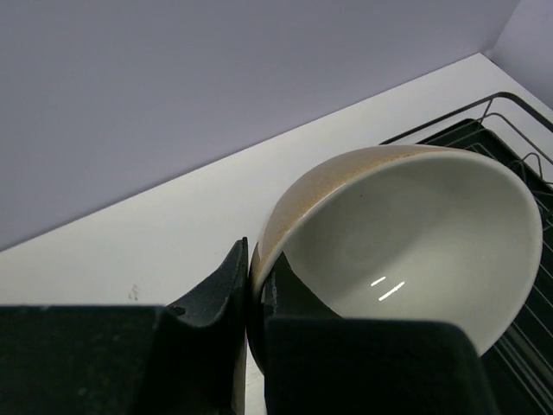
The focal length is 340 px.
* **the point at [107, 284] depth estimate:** 53 cm
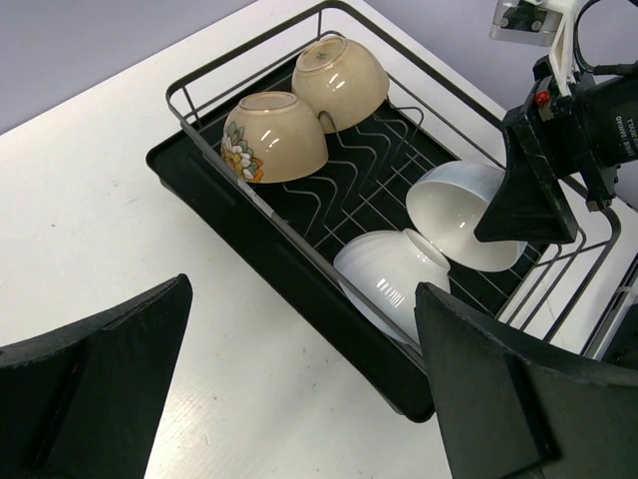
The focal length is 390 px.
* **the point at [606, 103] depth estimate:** 24 cm
